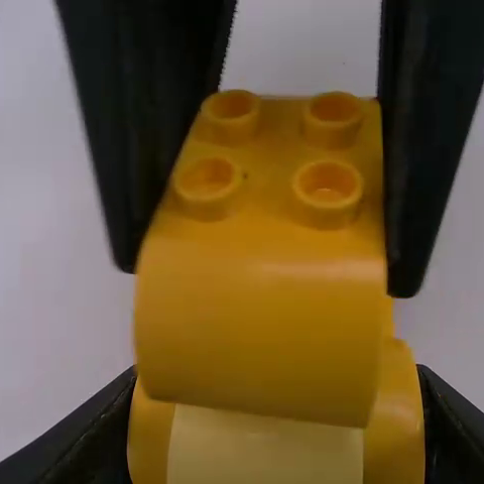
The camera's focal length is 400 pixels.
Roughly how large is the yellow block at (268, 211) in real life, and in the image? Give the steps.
Real size ≈ 5.3 cm
Opposite edges: (257, 414), (275, 98)
Size in the image = √((275 − 257)² + (414 − 98)²) = 317 px
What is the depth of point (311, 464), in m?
0.06
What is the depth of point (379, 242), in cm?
5.1
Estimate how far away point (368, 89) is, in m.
0.17
